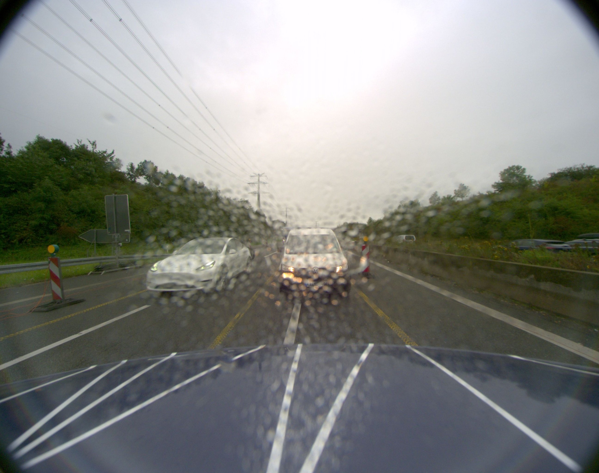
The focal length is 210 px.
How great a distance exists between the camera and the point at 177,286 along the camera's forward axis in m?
5.20

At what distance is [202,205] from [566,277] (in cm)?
5222

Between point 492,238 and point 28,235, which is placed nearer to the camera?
point 28,235

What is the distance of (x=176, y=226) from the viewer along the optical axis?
3313cm

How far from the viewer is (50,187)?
853 inches

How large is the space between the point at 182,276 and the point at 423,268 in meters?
8.40

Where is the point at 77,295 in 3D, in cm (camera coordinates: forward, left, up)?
(661, 702, -178)

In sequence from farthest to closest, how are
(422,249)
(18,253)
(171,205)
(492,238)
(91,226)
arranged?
1. (492,238)
2. (171,205)
3. (91,226)
4. (18,253)
5. (422,249)

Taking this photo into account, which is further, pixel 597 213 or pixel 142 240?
pixel 597 213

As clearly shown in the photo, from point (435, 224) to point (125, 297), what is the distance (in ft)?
207

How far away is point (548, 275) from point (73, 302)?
1193 cm

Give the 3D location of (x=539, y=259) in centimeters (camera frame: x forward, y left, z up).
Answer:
(523, -594, -52)

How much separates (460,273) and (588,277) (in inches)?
99.5

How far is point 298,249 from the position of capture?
277 inches

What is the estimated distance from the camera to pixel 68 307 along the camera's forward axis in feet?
17.2

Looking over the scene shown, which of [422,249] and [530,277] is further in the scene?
[422,249]

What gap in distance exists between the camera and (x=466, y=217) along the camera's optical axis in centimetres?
5092

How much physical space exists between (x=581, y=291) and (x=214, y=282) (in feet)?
23.6

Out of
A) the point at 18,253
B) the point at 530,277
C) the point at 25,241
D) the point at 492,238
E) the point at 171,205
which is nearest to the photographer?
the point at 530,277

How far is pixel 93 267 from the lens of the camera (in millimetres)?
11388

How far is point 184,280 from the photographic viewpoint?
5206 millimetres

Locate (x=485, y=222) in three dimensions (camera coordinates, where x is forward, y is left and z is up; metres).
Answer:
(44.62, -39.15, 3.44)

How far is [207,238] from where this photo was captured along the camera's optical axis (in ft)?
126
